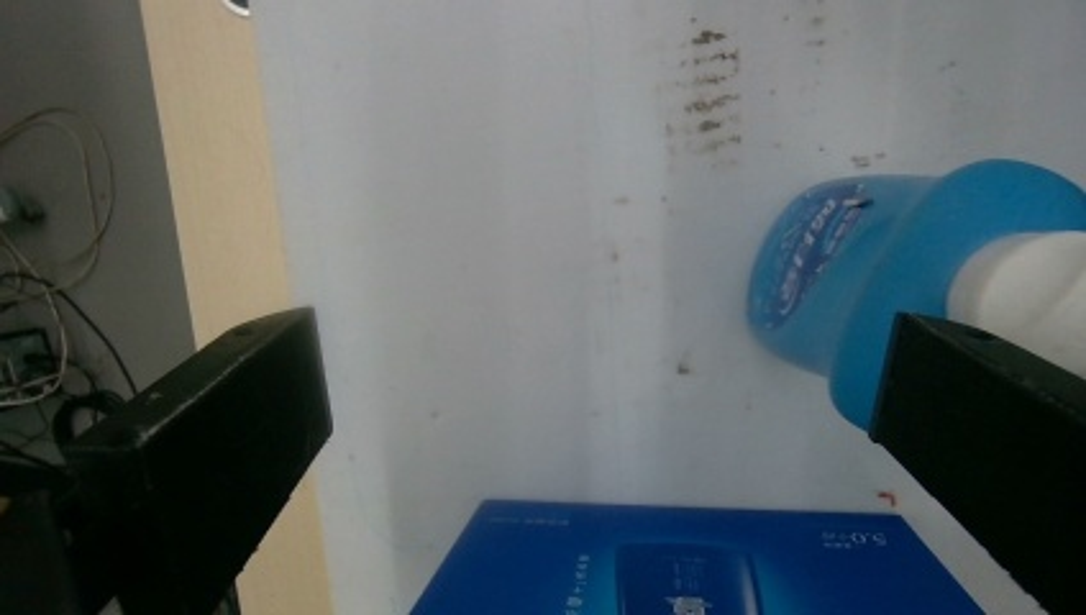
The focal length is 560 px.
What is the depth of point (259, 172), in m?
0.37
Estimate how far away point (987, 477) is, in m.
0.07
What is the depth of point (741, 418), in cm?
32.0
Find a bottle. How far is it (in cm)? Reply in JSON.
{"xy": [872, 242], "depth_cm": 17.4}
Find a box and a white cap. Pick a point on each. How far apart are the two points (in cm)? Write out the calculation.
Box: at (549, 557), depth ~ 28.6 cm
White cap: at (1015, 298), depth ~ 11.7 cm
Offset in the image plane ~ 16.3 cm
Depth offset = 28.6 - 11.7 = 16.9 cm
Distance = sqrt(offset in the image plane**2 + depth offset**2) = sqrt(16.3**2 + 16.9**2) = 23.5 cm
